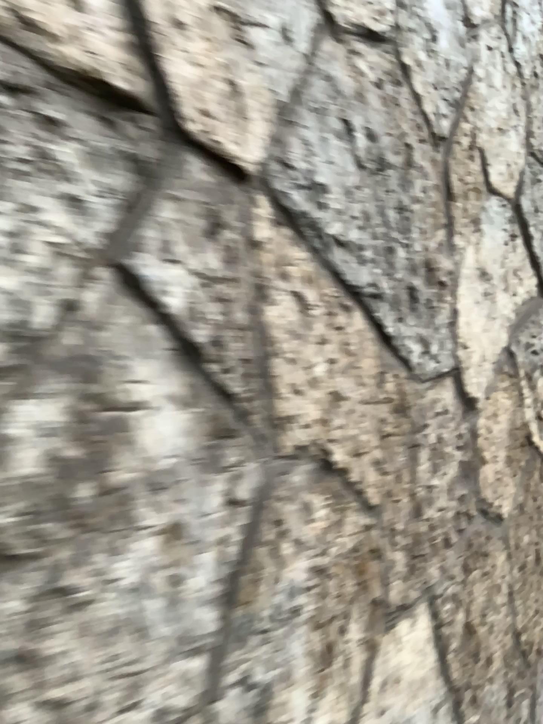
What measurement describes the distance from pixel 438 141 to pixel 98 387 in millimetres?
837

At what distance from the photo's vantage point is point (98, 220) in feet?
1.93

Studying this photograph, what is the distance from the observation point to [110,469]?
58cm

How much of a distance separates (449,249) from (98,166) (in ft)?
2.43

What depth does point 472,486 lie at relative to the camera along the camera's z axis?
3.88 feet

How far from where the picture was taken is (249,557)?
0.71 m

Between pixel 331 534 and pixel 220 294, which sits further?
pixel 331 534

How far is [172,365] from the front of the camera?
0.64 meters

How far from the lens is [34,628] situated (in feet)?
1.69

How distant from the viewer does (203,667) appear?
65 cm

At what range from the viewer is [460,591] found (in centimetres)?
113

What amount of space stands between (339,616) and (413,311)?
19.3 inches

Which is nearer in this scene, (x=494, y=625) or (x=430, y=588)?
(x=430, y=588)

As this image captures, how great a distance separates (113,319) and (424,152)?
0.72 m

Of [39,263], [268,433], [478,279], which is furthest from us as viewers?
[478,279]

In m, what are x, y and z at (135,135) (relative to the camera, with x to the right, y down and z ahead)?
(-0.14, -0.22, 0.62)

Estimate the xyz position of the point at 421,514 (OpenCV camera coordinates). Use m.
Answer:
(0.25, 0.27, 1.02)

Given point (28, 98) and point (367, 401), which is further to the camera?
point (367, 401)

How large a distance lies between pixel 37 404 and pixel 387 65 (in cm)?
81

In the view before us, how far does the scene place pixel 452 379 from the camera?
1115 millimetres

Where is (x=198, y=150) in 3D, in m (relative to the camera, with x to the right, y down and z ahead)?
(-0.08, -0.23, 0.68)

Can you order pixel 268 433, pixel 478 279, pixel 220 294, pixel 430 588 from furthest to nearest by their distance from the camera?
pixel 478 279 → pixel 430 588 → pixel 268 433 → pixel 220 294

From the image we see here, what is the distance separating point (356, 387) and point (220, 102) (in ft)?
1.40
